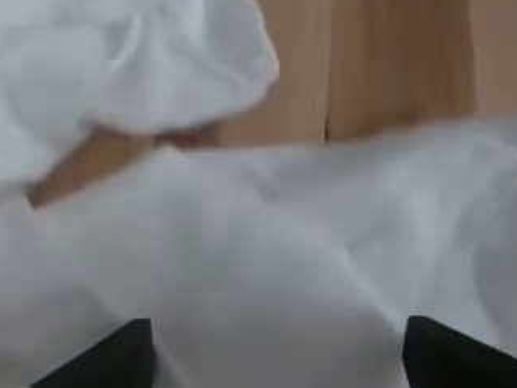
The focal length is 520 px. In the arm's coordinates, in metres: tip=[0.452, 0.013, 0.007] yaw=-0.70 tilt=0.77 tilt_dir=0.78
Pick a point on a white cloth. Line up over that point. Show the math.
White cloth: at (260, 280)
Spot straight below the gripper: (284, 344)
Offset right in the image ~ -0.005 m
Offset up in the image ~ 0.014 m
Image right, in the arm's axes = (cos(yaw), sin(yaw)) = (cos(-0.70), sin(-0.70)) = (0.765, -0.644)
Image up, in the arm's axes = (-sin(yaw), cos(yaw)) = (0.644, 0.765)
Move = offset right * image right + offset up * image up = -0.005 * (0.765, -0.644) + 0.014 * (0.644, 0.765) = (0.005, 0.014) m
Target = tip + move = (0.452, 0.013) + (0.005, 0.014) = (0.457, 0.027) m
Length of the move = sqrt(0.005**2 + 0.014**2) = 0.015 m
Already lined up (within 0.02 m)? 0.015 < 0.02, so yes
